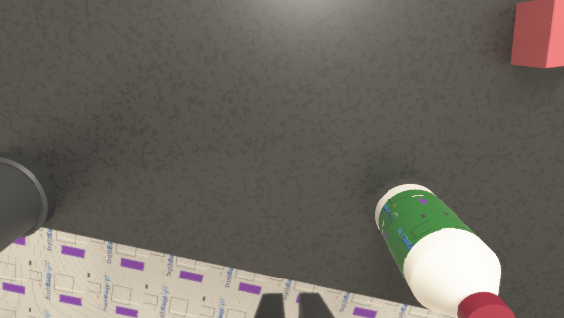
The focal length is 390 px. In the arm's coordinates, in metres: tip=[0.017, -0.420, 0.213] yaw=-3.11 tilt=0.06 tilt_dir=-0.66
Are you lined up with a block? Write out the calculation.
Block: at (544, 33)
Where the gripper would land: (281, 136)
Gap right in the picture ≈ 0.201 m
Gap up in the picture ≈ 0.090 m
Picture right, in the arm's axes = (cos(yaw), sin(yaw)) = (cos(-3.11), sin(-3.11)) = (-1.000, -0.032)
Picture up, in the arm's axes = (-sin(yaw), cos(yaw)) = (0.032, -1.000)
Move = gap right × picture right + gap up × picture up = 0.201 × (-1.000, -0.032) + 0.090 × (0.032, -1.000) = (-0.198, -0.096) m
Target = tip + move = (0.017, -0.420) + (-0.198, -0.096) = (-0.181, -0.516) m
Length of the move = √((-0.198)² + (-0.096)²) = 0.220 m
Lined up (within 0.02 m)? 0.220 ≥ 0.02, so no
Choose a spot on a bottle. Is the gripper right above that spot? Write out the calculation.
Bottle: at (444, 261)
Where the gripper would land: (281, 136)
Gap right in the picture ≈ 0.114 m
Gap up in the picture ≈ -0.061 m
Picture right, in the arm's axes = (cos(yaw), sin(yaw)) = (cos(-3.11), sin(-3.11)) = (-1.000, -0.032)
Picture up, in the arm's axes = (-sin(yaw), cos(yaw)) = (0.032, -1.000)
Move = gap right × picture right + gap up × picture up = 0.114 × (-1.000, -0.032) + (-0.061) × (0.032, -1.000) = (-0.116, 0.057) m
Target = tip + move = (0.017, -0.420) + (-0.116, 0.057) = (-0.099, -0.363) m
Length of the move = √((-0.116)² + 0.057²) = 0.129 m
Lined up (within 0.02 m)? 0.129 ≥ 0.02, so no
